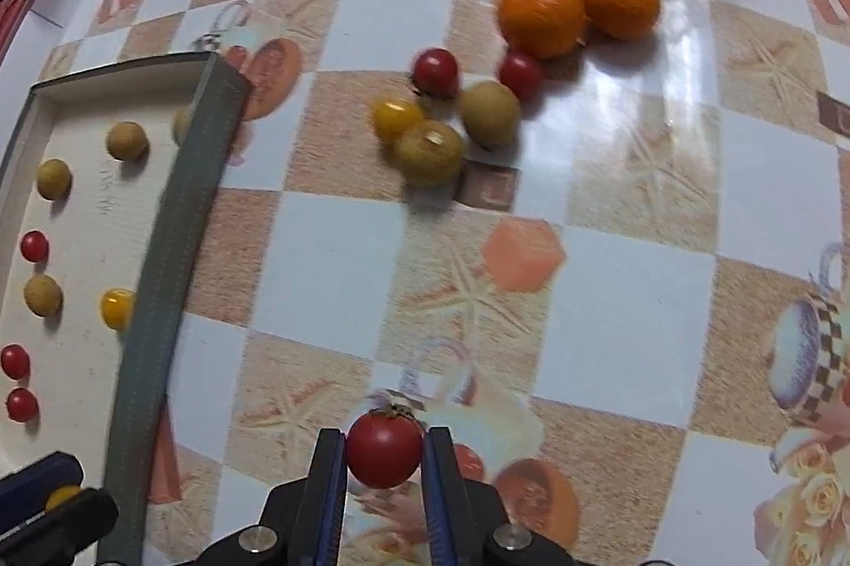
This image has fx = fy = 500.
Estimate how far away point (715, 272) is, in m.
0.15
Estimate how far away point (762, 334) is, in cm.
14.6
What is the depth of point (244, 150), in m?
0.24
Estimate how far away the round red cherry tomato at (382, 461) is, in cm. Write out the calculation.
Real size ≈ 2.0 cm
Endpoints: (380, 490), (387, 410)
Size in the image = √((387 − 380)² + (490 − 410)²) = 80 px
Depth = focal length × real size ÷ size in the image = 500 × 2.0 ÷ 80 = 12.5 cm
